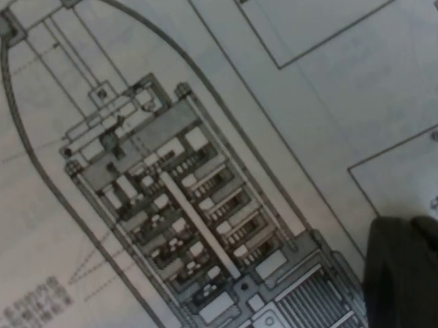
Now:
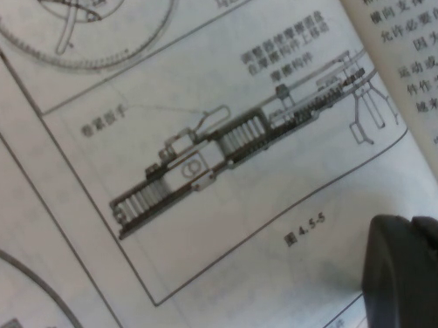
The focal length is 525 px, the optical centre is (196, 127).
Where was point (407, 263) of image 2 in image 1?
on the gripper
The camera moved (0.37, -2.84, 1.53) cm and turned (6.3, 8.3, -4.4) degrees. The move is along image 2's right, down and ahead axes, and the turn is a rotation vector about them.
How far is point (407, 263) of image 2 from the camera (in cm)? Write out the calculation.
Same point in image 1: it moves with the camera, so can't triangulate
Depth ≈ 9.0 cm
